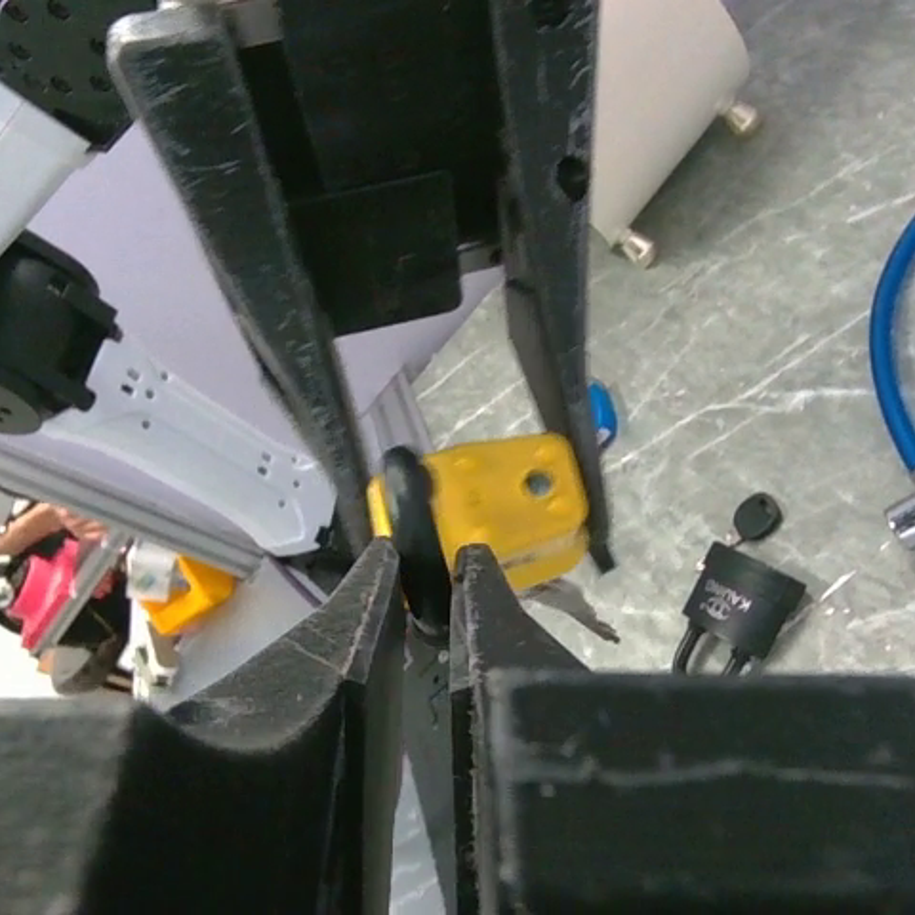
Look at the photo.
How far from the tips of my gripper is the yellow padlock at pixel (506, 481)? (Unit: metres)
0.034 meters

